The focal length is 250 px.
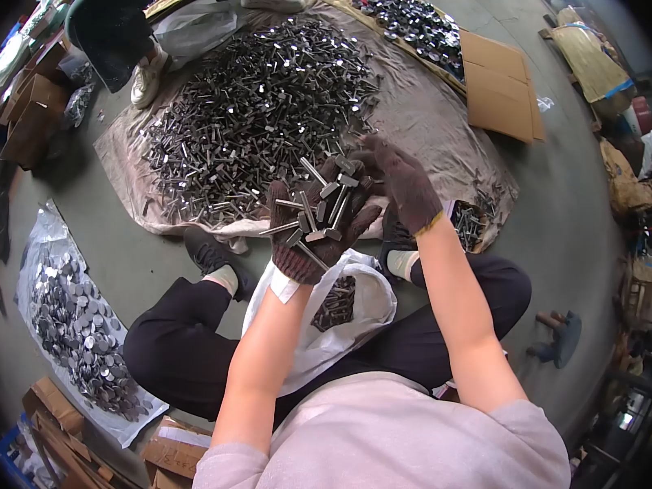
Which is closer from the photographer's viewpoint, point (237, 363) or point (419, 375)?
point (237, 363)

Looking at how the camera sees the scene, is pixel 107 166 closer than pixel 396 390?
No

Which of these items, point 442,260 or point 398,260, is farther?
point 398,260

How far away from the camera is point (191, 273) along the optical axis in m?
0.616

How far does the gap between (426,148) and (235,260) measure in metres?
0.677

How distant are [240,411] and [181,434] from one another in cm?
68.0

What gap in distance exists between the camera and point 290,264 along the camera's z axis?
31.0 cm

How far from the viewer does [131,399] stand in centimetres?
60.7

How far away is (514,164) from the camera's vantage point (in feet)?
2.497

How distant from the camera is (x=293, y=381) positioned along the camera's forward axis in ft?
1.185

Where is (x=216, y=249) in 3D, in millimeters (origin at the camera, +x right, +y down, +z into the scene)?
(-270, 13, 576)

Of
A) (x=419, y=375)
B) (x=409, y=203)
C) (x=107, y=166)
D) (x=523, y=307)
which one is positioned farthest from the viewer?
(x=107, y=166)

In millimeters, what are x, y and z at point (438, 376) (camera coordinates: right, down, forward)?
(245, 284, 446)

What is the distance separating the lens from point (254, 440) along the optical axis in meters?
0.202

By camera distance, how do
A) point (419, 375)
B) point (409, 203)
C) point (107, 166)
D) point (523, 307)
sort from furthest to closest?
point (107, 166) → point (419, 375) → point (523, 307) → point (409, 203)

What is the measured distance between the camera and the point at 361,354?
441mm

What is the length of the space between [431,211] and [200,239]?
0.542 m

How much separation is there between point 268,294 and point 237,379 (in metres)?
0.124

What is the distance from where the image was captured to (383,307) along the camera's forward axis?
42.9 cm

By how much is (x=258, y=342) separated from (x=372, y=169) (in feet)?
0.949

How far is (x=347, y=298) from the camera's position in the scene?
58.8 cm

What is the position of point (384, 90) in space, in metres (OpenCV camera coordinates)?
(0.193, -0.506, 0.689)

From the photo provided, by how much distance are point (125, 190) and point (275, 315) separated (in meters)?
0.683
